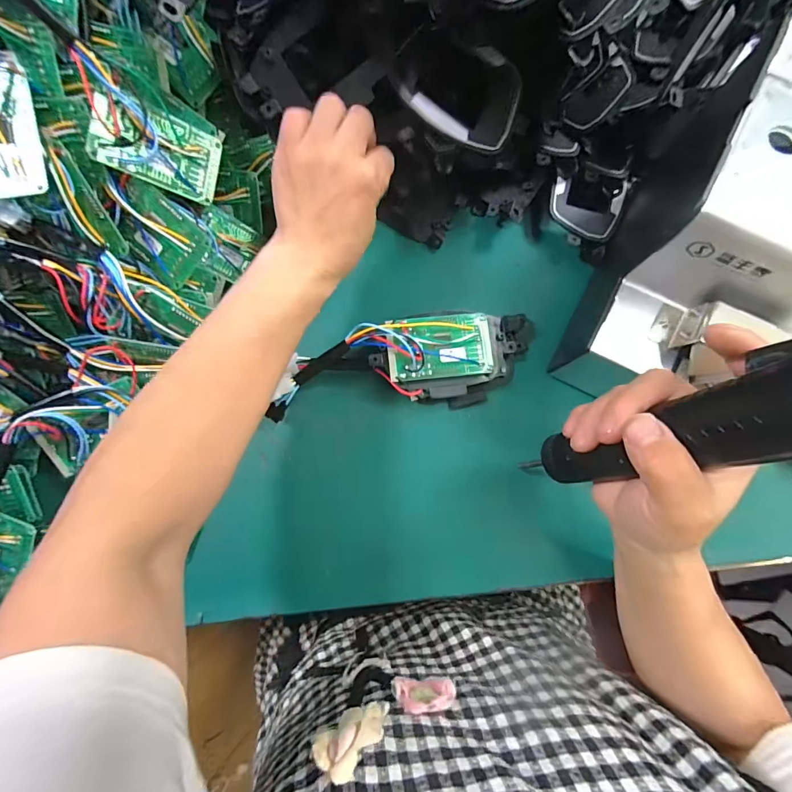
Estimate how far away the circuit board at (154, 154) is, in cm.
27.0
